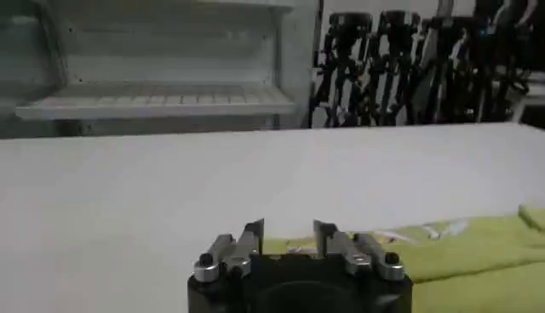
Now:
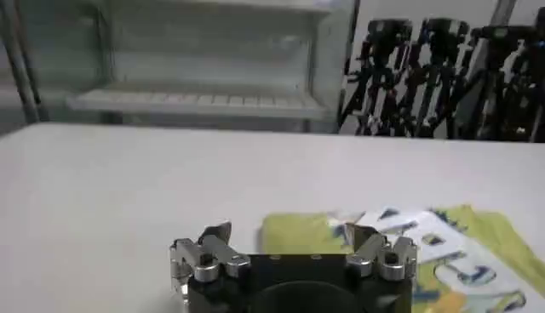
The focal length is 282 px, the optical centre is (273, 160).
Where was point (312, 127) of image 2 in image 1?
[281, 121]
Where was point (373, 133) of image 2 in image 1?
[341, 124]
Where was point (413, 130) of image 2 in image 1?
[378, 117]
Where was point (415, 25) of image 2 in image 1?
[374, 17]
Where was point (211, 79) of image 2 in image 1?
[175, 79]
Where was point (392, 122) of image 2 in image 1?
[359, 112]
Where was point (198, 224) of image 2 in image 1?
[202, 230]
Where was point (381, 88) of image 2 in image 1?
[347, 79]
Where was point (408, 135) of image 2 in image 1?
[373, 123]
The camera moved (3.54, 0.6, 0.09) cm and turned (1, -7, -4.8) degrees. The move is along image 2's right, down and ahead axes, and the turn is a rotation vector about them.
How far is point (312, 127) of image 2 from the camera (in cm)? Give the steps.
Same point in image 1: (281, 121)
Lens distortion: small
Corrected for the turn = (281, 121) rotated by (-1, 7, 4.8) degrees = (319, 128)
Disparity in x = 319 − 312 = 7 px, too small to triangulate
Depth ≈ 138.9 cm
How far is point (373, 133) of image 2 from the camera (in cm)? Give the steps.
Same point in image 1: (341, 124)
Lens distortion: small
Corrected for the turn = (341, 124) rotated by (-1, 7, 4.8) degrees = (381, 135)
Disparity in x = 381 − 373 = 8 px, too small to triangulate
Depth ≈ 114.3 cm
